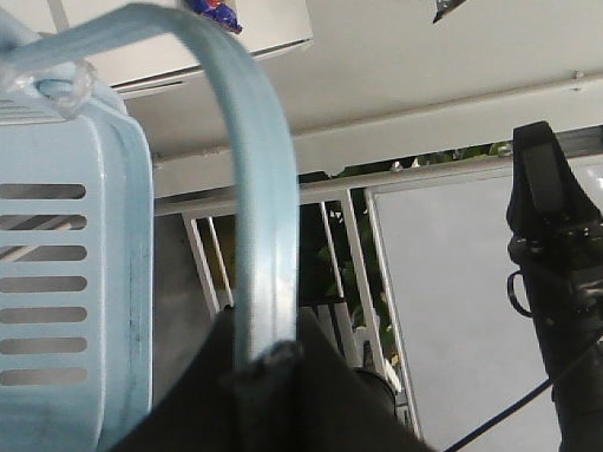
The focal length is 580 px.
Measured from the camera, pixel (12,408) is 315 mm away.
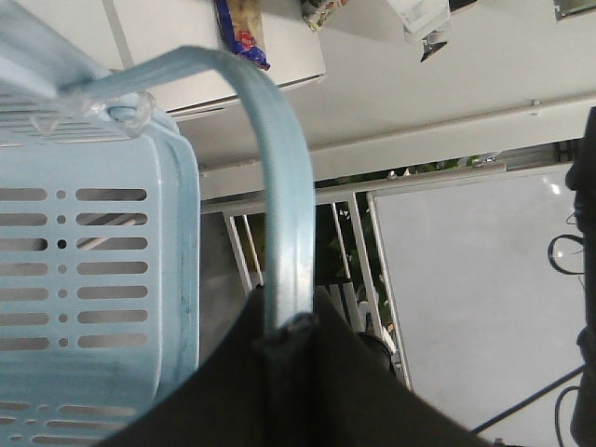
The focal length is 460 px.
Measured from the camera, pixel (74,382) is 316 mm away.
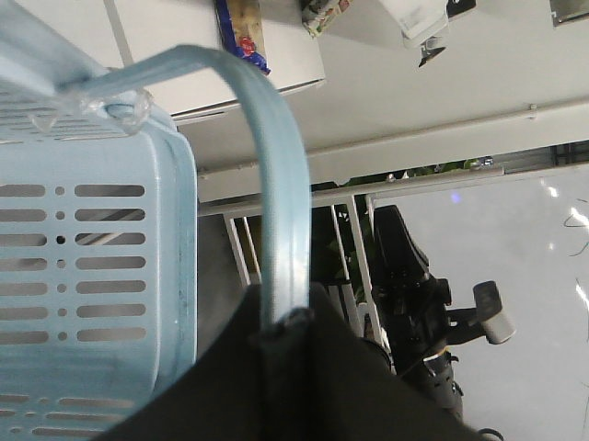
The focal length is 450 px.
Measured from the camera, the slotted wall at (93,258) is 319 mm away.
